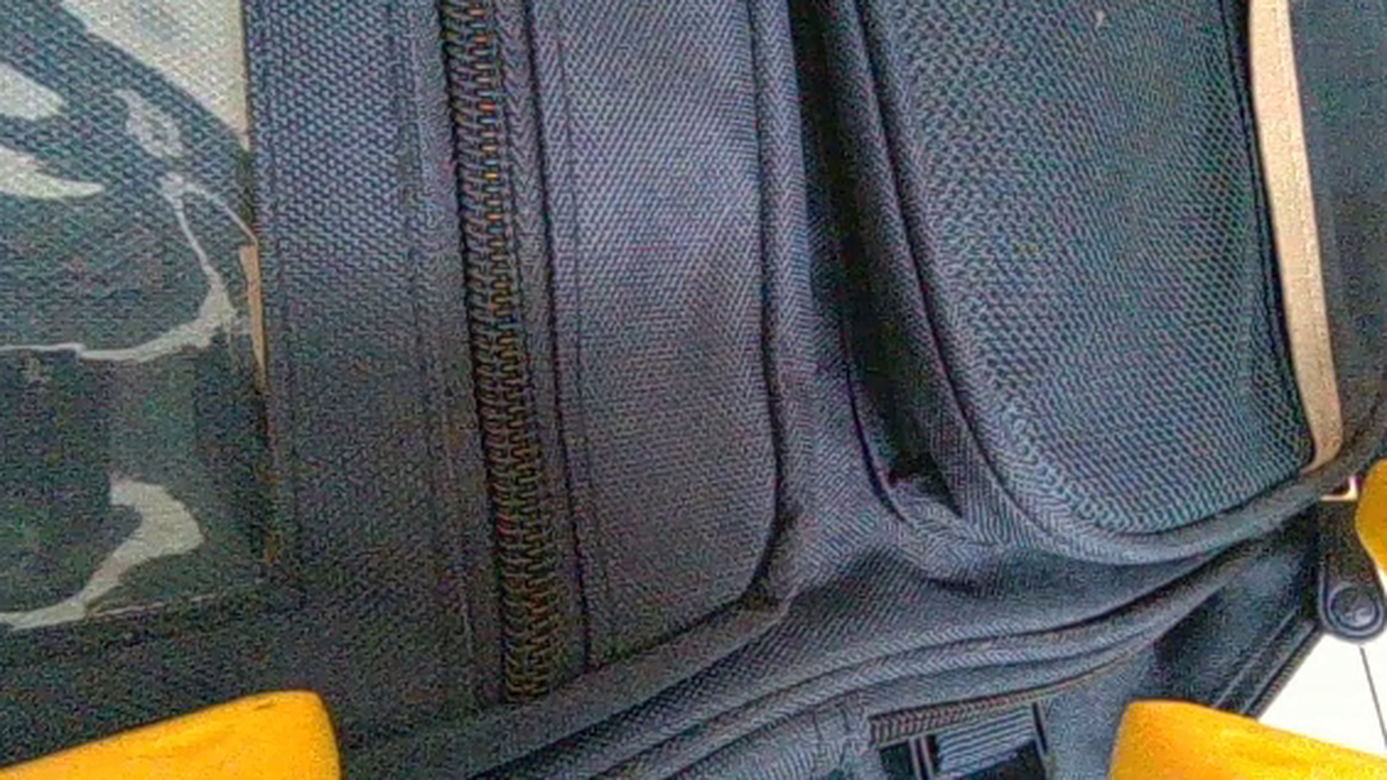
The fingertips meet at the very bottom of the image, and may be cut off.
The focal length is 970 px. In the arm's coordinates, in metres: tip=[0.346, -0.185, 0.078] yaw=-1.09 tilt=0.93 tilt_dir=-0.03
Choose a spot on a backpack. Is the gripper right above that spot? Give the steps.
Backpack: pixel (737, 315)
Going straight down, the gripper lands at: (598, 742)
Offset right in the image ≈ 0.014 m
Offset up in the image ≈ 0.055 m
Image right, in the arm's axes = (cos(yaw), sin(yaw)) = (cos(-1.09), sin(-1.09)) = (0.462, -0.887)
Image up, in the arm's axes = (-sin(yaw), cos(yaw)) = (0.887, 0.462)
Move = offset right × image right + offset up × image up = 0.014 × (0.462, -0.887) + 0.055 × (0.887, 0.462) = (0.055, 0.013) m
New position = tip + move = (0.346, -0.185) + (0.055, 0.013) = (0.401, -0.172) m
Length of the move = √(0.055² + 0.013²) = 0.057 m
Lined up (within 0.02 m)? 0.057 ≥ 0.02, so no
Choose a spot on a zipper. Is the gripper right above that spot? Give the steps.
Zipper: pixel (524, 665)
Going straight down, the gripper lands at: (598, 742)
Offset right in the image ≈ -0.009 m
Offset up in the image ≈ 0.009 m
Image right, in the arm's axes = (cos(yaw), sin(yaw)) = (cos(-1.09), sin(-1.09)) = (0.462, -0.887)
Image up, in the arm's axes = (-sin(yaw), cos(yaw)) = (0.887, 0.462)
Move = offset right × image right + offset up × image up = -0.009 × (0.462, -0.887) + 0.009 × (0.887, 0.462) = (0.004, 0.012) m
New position = tip + move = (0.346, -0.185) + (0.004, 0.012) = (0.350, -0.173) m
Length of the move = √(0.004² + 0.012²) = 0.013 m
Lined up (within 0.02 m)? 0.013 < 0.02, so yes
